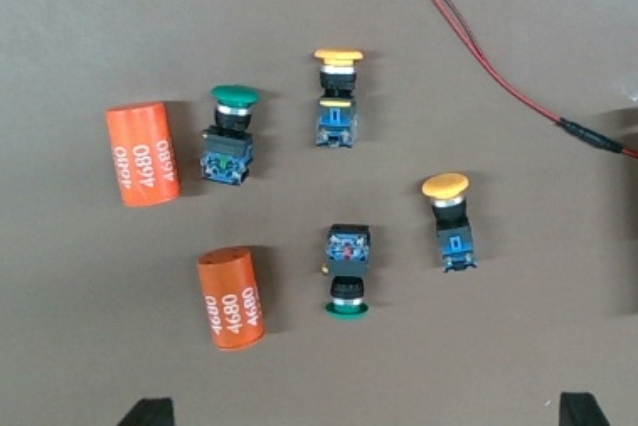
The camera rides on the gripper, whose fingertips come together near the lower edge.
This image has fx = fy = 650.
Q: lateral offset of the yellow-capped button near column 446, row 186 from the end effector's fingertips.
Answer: right by 3.8 centimetres
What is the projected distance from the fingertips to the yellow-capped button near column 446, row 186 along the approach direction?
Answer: 37.6 centimetres
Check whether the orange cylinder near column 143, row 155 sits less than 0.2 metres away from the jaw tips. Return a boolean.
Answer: false
